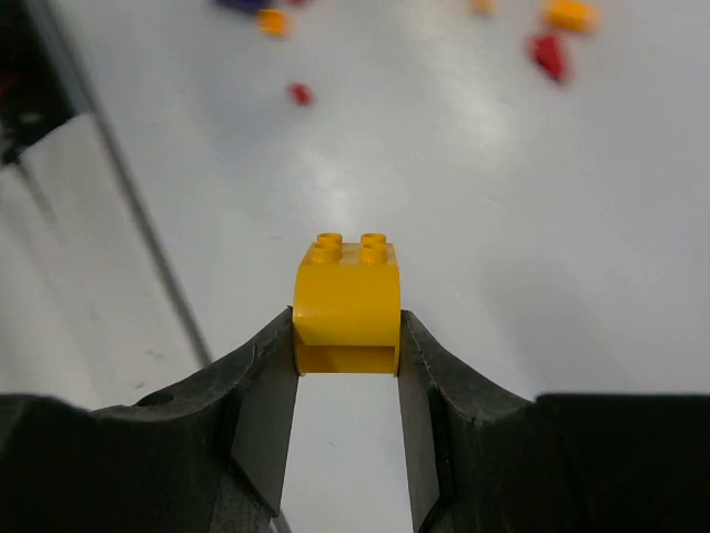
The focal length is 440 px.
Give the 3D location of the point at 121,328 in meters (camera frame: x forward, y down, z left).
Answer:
(0.419, 0.062, 0.235)

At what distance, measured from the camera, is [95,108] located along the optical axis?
1.352 ft

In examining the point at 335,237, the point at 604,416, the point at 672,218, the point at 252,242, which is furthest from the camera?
the point at 252,242

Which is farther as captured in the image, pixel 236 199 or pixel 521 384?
pixel 236 199

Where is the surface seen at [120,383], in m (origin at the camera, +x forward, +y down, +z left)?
(0.427, 0.118, 0.241)

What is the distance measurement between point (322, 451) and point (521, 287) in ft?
0.706

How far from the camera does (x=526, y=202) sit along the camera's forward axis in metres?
0.313

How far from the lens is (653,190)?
291 mm

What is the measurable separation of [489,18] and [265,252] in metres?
0.250

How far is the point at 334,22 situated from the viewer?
1.127 ft

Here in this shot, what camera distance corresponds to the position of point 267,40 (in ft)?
1.181

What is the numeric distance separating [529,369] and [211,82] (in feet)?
1.155

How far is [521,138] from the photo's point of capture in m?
0.311

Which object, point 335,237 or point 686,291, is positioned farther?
point 686,291

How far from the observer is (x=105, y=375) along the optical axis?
1.424 ft

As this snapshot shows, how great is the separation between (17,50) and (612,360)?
0.587 m

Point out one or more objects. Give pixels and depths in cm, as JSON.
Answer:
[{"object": "orange brick", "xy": [346, 298], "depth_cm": 12.9}]

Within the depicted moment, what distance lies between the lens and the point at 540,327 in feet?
1.038
